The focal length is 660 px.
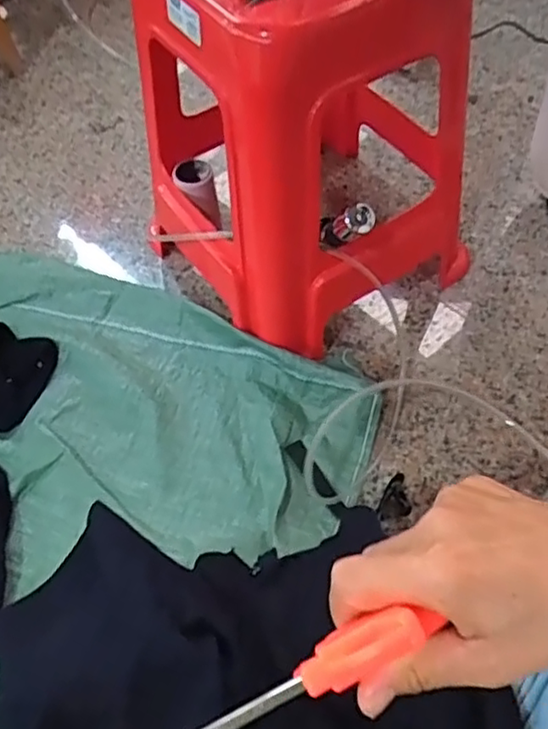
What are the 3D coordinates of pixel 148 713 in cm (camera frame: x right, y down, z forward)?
(-6.4, 18.0, 34.8)

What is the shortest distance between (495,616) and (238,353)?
73.8cm

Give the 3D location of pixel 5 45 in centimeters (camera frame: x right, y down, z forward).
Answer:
(-56.1, -66.7, 137.3)

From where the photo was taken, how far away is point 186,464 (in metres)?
0.93

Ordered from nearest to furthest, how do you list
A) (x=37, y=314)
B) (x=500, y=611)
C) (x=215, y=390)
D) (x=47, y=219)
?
(x=500, y=611) → (x=215, y=390) → (x=37, y=314) → (x=47, y=219)

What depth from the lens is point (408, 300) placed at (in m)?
1.05

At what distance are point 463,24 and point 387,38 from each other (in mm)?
109

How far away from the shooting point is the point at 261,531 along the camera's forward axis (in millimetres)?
852

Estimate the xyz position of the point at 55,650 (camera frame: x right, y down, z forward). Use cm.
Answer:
(-12.3, 16.2, 38.2)

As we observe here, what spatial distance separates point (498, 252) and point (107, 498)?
731 millimetres

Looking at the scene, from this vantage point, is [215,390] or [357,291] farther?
[215,390]

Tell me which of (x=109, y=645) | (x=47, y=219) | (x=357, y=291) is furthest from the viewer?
(x=47, y=219)

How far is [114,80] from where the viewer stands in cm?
138.0

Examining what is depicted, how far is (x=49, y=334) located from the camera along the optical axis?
103.5 centimetres

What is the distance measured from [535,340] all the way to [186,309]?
53.8 cm

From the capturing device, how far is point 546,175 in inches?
41.42

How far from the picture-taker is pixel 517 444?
901mm

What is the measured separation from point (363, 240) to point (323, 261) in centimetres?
5.8

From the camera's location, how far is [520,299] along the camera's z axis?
3.417 ft

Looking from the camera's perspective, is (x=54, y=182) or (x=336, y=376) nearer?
(x=336, y=376)

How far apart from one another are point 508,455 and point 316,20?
615mm

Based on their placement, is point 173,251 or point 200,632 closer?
point 200,632

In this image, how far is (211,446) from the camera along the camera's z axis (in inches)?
36.93
